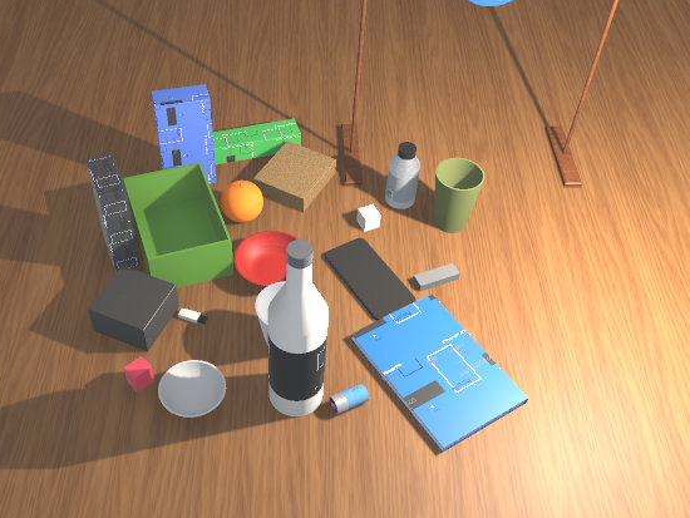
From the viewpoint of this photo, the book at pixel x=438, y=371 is 1.2 m away.
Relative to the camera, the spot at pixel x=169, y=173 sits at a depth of 1.3 m.
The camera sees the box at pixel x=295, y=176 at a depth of 1.4 m.
